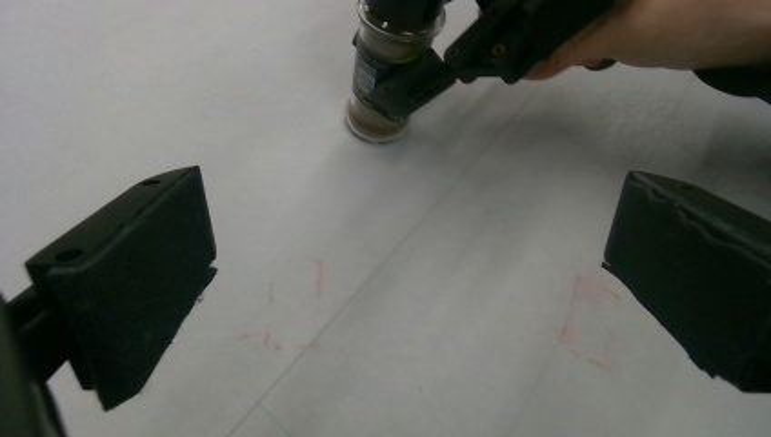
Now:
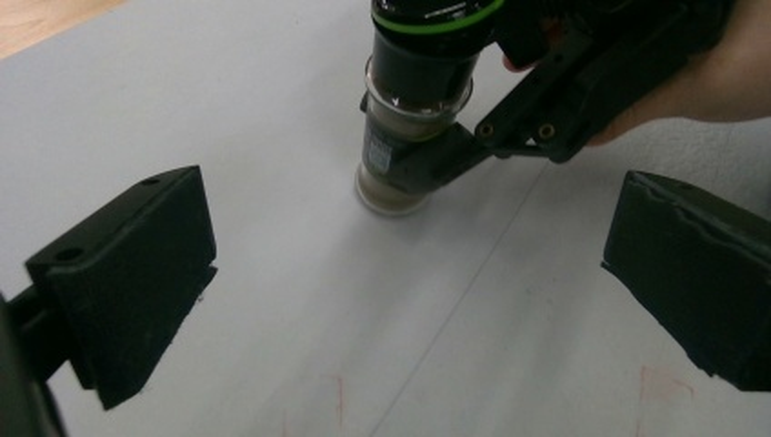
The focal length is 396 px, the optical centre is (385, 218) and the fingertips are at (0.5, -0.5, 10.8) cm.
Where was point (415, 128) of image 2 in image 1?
[397, 50]
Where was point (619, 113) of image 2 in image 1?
[560, 45]
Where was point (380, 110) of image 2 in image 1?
[369, 34]
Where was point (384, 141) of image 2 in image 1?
[370, 63]
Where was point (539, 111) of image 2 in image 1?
[494, 35]
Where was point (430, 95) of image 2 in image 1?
[409, 18]
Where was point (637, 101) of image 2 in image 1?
[575, 34]
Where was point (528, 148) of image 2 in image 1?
[485, 68]
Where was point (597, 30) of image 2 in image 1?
out of view
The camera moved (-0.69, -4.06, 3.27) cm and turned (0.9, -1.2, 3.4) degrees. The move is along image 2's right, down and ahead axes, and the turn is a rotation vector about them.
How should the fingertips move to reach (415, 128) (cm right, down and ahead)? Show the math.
Same point in image 1: (397, 50)
Lens distortion: small
With the camera's turn undone = (397, 50) rotated by (-0.9, 1.2, -3.4) degrees = (395, 57)
Parallax in y = 57 - 128 = -71 px
Pixels from centre = 57 - 218 = -161 px
Depth = (focal length * move down - pixels from centre * move ahead) / parallax = (396 * (-4.06) - (-161) * 3.27) / (-71) = (-1607.76 - (-526.47)) / (-71) = -1081.29 / (-71) = 15.2 cm
Right of the camera = (x - centre x) * depth / focal length = (415 - 385) * 15.2 / 396 = 1.2 cm
Down from the camera = (y - centre y) * depth / focal length = (128 - 218) * 15.2 / 396 = -3.5 cm
From the fingertips = (right, down, depth) - fingertips = (1.2, -3.5, 15.2) - (0.5, -0.5, 10.8) = (0.7, -3.0, 4.4) cm
Between the fingers? no
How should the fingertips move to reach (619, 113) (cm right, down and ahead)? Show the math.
Same point in image 1: (560, 45)
Lens distortion: small
With the camera's turn undone = (560, 45) rotated by (-0.9, 1.2, -3.4) degrees = (558, 40)
Parallax in y = 40 - 113 = -73 px
Pixels from centre = 40 - 218 = -178 px
Depth = (focal length * move down - pixels from centre * move ahead) / parallax = (396 * (-4.06) - (-178) * 3.27) / (-73) = (-1607.76 - (-582.06)) / (-73) = -1025.7 / (-73) = 14.1 cm
Right of the camera = (x - centre x) * depth / focal length = (619 - 385) * 14.1 / 396 = 8.3 cm
Down from the camera = (y - centre y) * depth / focal length = (113 - 218) * 14.1 / 396 = -3.7 cm
From the fingertips = (right, down, depth) - fingertips = (8.3, -3.7, 14.1) - (0.5, -0.5, 10.8) = (7.8, -3.2, 3.3) cm
Between the fingers? no
